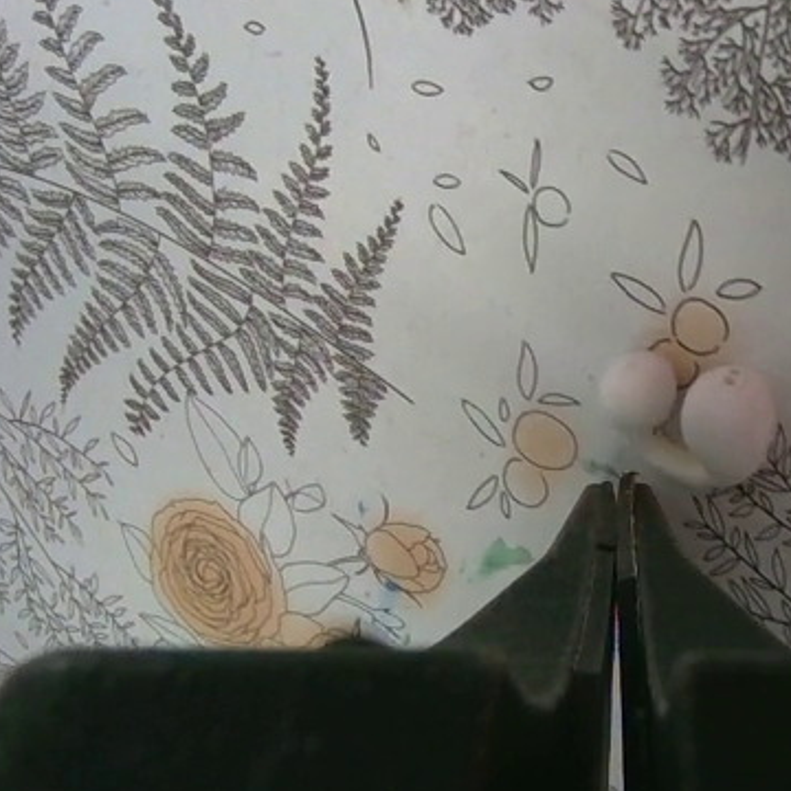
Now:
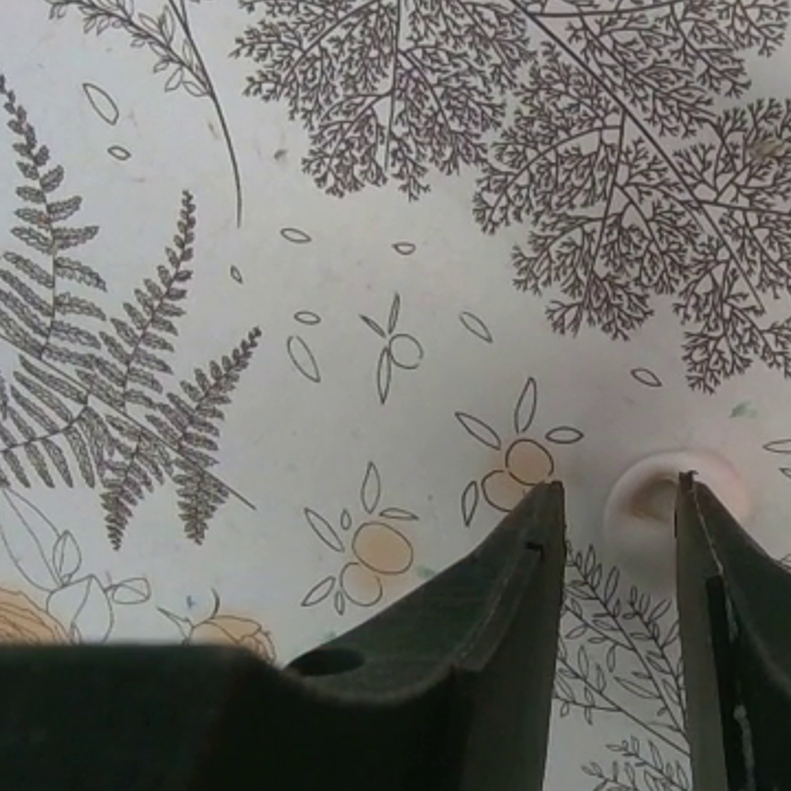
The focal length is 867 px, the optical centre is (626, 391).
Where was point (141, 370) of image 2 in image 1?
[295, 261]
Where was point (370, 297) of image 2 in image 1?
[508, 148]
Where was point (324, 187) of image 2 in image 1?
[451, 27]
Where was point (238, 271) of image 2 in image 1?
[375, 138]
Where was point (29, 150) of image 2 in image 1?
[178, 41]
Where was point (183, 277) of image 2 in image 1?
[324, 154]
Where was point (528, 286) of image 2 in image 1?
[683, 108]
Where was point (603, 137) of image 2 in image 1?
out of view
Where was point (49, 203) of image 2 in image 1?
[200, 94]
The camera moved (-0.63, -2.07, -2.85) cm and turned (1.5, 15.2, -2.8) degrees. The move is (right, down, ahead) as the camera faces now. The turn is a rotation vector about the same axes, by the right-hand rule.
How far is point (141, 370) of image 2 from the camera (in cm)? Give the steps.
In image 1: (295, 261)
Lens distortion: small
Without the rotation = (295, 261) rotated by (-1.5, -15.2, 2.8) degrees = (4, 241)
Disparity in x = 4 - 141 = -137 px
Pixels from centre = 4 - 626 = -622 px
Depth = (focal length * move right - pixels from centre * move ahead) / disparity = (867 * (-0.63) - (-622) * (-2.85)) / (-137) = (-546.21 - 1772.7) / (-137) = -2318.91 / (-137) = 16.9 cm
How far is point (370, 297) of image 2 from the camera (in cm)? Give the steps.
In image 1: (508, 148)
Lens distortion: small
Without the rotation = (508, 148) rotated by (-1.5, -15.2, 2.8) degrees = (274, 144)
Disparity in y = 144 - 297 = -153 px
Pixels from centre = 144 - 391 = -247 px
Depth = (focal length * move down - pixels from centre * move ahead) / disparity = (867 * (-2.07) - (-247) * (-2.85)) / (-153) = (-1794.69 - 703.95) / (-153) = -2498.64 / (-153) = 16.3 cm
